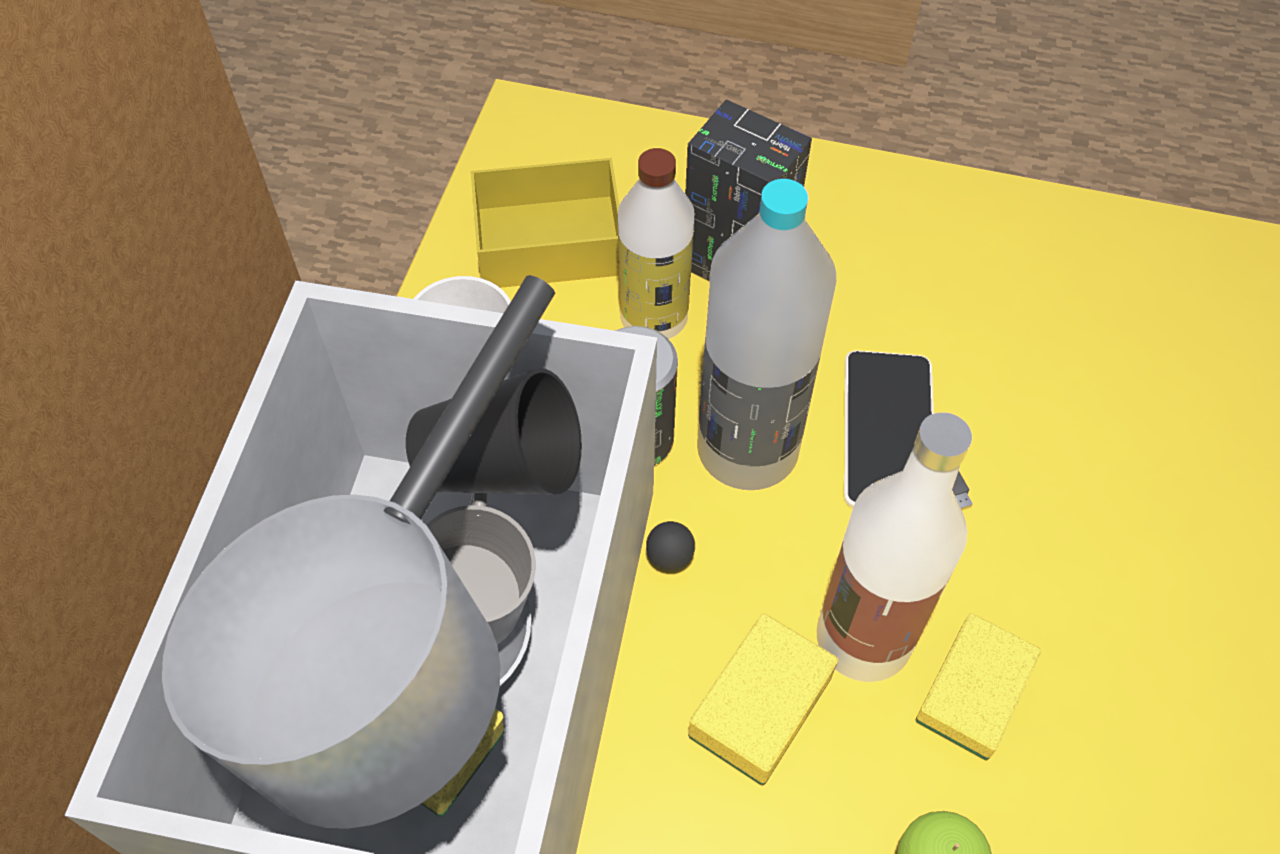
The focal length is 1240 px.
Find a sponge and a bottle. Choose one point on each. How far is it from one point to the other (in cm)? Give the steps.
Sponge: at (978, 686), depth ~ 92.3 cm
Bottle: at (655, 247), depth ~ 101.3 cm
Offset in the image plane ~ 41.4 cm
Depth offset = 101.3 - 92.3 = 9.0 cm
Total distance = sqrt(offset in the image plane**2 + depth offset**2) = sqrt(41.4**2 + 9.0**2) = 42.4 cm
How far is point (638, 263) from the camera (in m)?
1.036
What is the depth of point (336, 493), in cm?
100.2
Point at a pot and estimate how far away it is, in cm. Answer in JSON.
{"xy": [348, 635], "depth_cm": 79.3}
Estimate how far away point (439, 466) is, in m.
0.739
